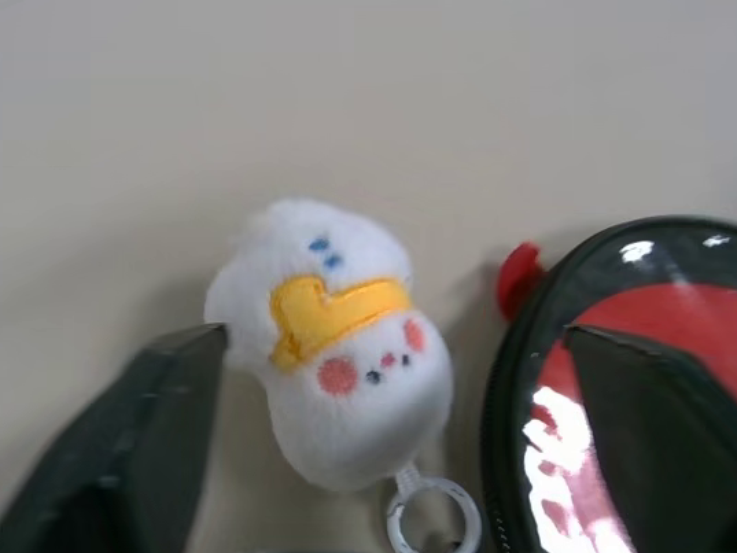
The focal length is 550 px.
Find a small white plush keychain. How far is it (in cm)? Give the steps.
Location: (334, 357)
Opposite edges: (275, 433), (445, 347)
Size in pixels = sqrt((445 - 275)**2 + (433 - 347)**2) = 191 px
True size ~ 4.4 cm
Distance from the camera = focal length * true size / size in pixels = 550 * 4.4 / 191 = 12.7 cm
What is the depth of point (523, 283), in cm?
16.9
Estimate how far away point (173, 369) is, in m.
0.077
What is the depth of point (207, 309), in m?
0.128
